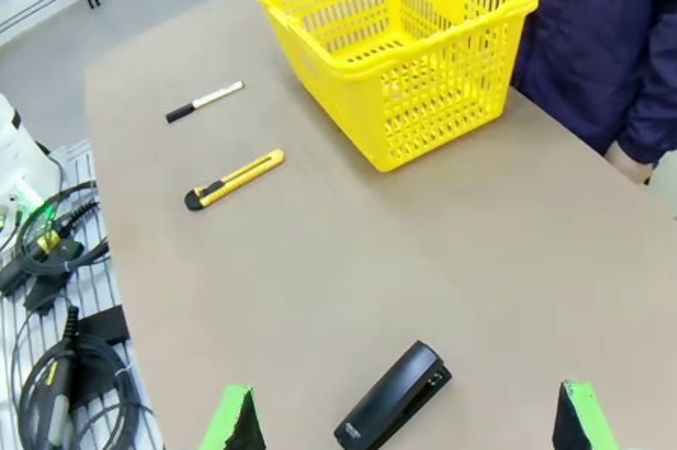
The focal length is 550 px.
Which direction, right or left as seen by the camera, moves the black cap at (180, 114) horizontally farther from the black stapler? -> Left
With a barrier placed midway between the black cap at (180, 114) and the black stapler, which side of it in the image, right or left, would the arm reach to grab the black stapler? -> Right
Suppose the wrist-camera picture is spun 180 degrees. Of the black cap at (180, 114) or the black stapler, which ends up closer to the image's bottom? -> The black cap
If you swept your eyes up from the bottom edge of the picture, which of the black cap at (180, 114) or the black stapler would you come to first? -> The black stapler
